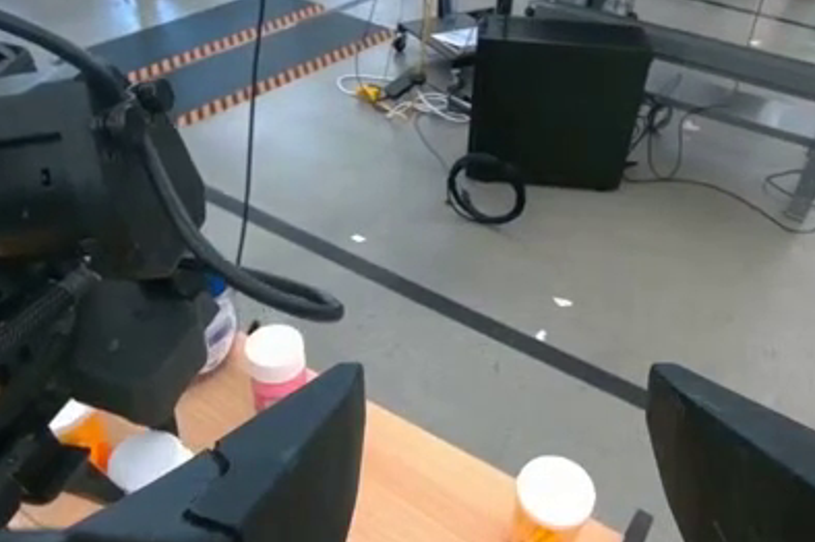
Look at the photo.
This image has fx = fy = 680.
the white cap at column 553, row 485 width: 1.8 inches
